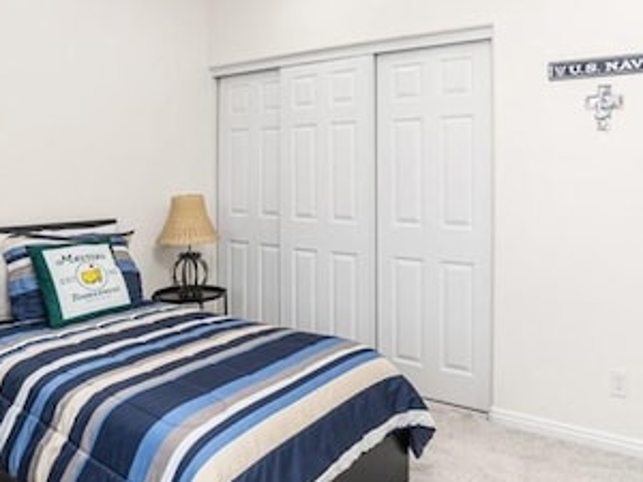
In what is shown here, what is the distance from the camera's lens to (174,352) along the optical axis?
2427 millimetres

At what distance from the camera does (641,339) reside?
8.82 ft

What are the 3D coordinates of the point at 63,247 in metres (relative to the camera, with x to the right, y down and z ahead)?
(-1.28, 0.01, 3.00)

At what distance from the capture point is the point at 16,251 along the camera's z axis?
2.95m

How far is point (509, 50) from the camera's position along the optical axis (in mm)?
2907

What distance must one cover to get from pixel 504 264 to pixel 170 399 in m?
1.87

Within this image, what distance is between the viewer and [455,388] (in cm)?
340

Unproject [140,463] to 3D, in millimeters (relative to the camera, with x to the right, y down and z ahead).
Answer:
(-505, 618, 1759)

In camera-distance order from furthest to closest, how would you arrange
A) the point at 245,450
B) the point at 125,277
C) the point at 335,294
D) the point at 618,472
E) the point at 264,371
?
the point at 335,294 → the point at 125,277 → the point at 618,472 → the point at 264,371 → the point at 245,450

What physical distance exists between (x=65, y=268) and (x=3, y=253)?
0.33 m

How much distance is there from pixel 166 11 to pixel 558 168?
2784 mm

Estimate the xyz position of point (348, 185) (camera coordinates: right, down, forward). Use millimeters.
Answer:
(184, -372, 3667)

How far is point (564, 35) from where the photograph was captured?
2731 mm

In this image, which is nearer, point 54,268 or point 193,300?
point 54,268

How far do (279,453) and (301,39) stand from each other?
8.81 feet

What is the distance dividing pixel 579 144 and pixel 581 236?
0.45 metres

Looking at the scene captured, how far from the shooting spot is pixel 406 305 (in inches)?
139

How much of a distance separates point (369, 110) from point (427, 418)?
6.05 ft

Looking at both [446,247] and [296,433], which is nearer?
[296,433]

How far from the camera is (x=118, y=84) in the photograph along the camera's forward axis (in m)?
3.68

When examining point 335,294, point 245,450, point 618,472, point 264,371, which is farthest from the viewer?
point 335,294

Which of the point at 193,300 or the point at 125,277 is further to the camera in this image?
the point at 193,300

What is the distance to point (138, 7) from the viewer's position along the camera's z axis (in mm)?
3730
